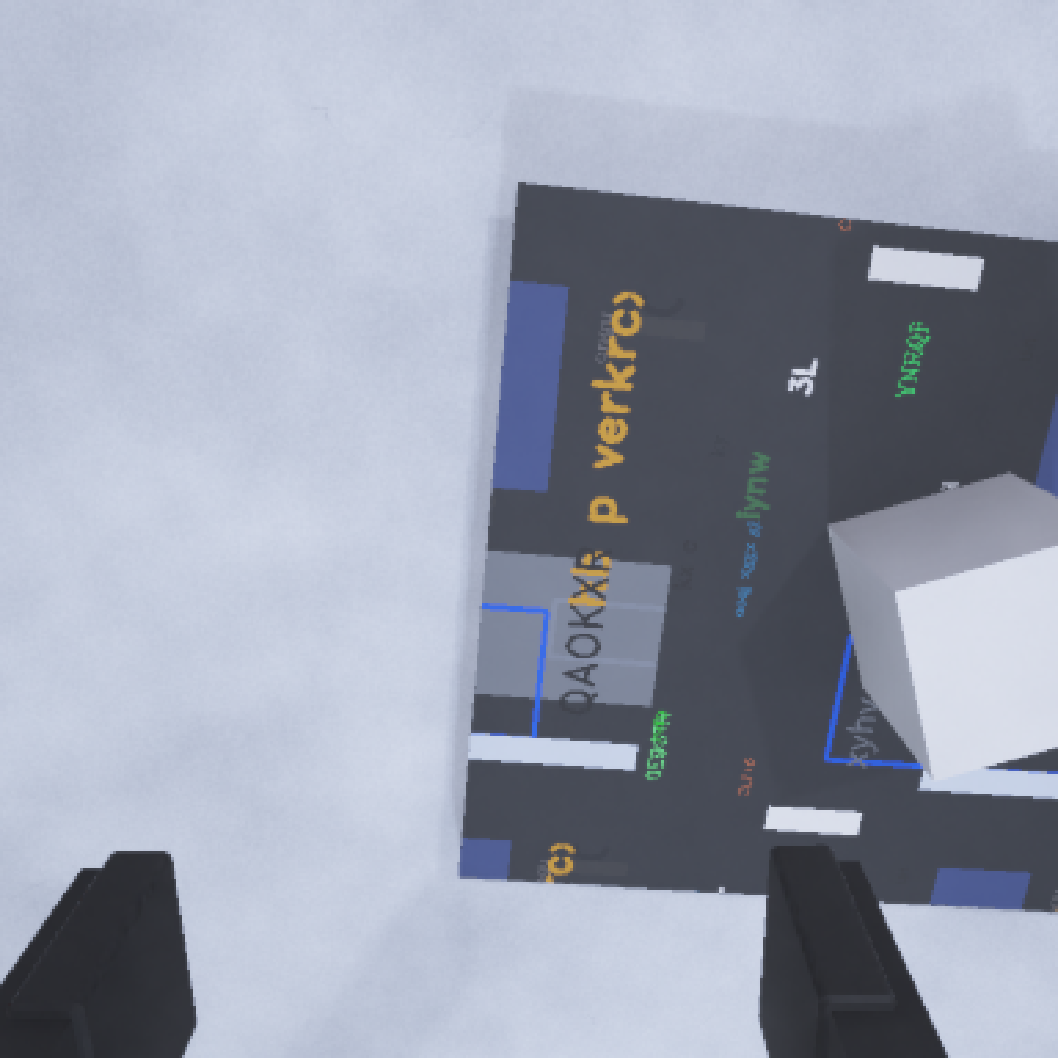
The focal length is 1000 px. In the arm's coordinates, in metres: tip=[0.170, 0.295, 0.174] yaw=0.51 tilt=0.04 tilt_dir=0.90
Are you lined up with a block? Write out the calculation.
Block: at (987, 624)
Spot straight below the gripper: (490, 649)
Gap right in the image ~ 0.080 m
Gap up in the image ~ 0.018 m
Image right, in the arm's axes = (cos(yaw), sin(yaw)) = (cos(0.51), sin(0.51)) = (0.873, 0.488)
Image up, in the arm's axes = (-sin(yaw), cos(yaw)) = (-0.488, 0.873)
Move = gap right * image right + gap up * image up = 0.080 * (0.873, 0.488) + 0.018 * (-0.488, 0.873) = (0.061, 0.055) m
Target = tip + move = (0.170, 0.295) + (0.061, 0.055) = (0.231, 0.350) m
Distance to move = sqrt(0.061**2 + 0.055**2) = 0.082 m
Lined up (within 0.02 m)? 0.082 >= 0.02, so no
